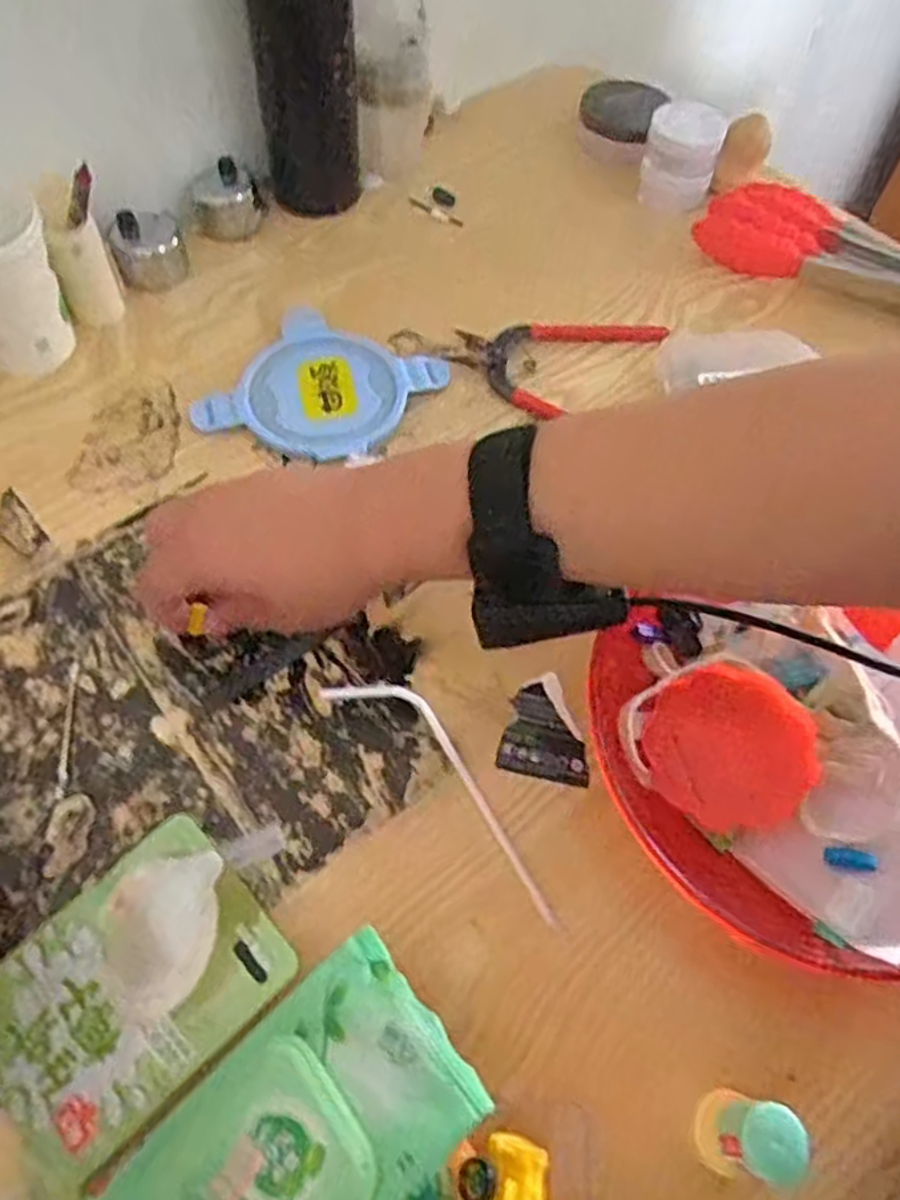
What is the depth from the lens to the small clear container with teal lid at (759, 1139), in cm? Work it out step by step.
Opposite edges: (692, 1126), (811, 1152)
Physical size across the line of sight ~ 4.4 cm
Size in pixels = sqrt((811 - 692)**2 + (1152 - 1126)**2) = 122 px
Focal length ~ 800 px
Distance from the camera = focal length * physical size / size in pixels = 800 * 4.4 / 122 = 28.9 cm
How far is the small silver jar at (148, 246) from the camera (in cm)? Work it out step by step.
Opposite edges: (147, 213), (148, 293)
Physical size across the line of sight ~ 5.2 cm
Size in pixels = sqrt((148 - 147)**2 + (293 - 213)**2) = 80 px
Distance from the camera = focal length * physical size / size in pixels = 800 * 5.2 / 80 = 52.0 cm
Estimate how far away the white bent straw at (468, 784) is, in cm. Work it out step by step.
Opposite edges: (320, 689), (555, 925)
Physical size across the line of sight ~ 15.6 cm
Size in pixels = sqrt((555 - 320)**2 + (925 - 689)**2) = 333 px
Distance from the camera = focal length * physical size / size in pixels = 800 * 15.6 / 333 = 37.5 cm
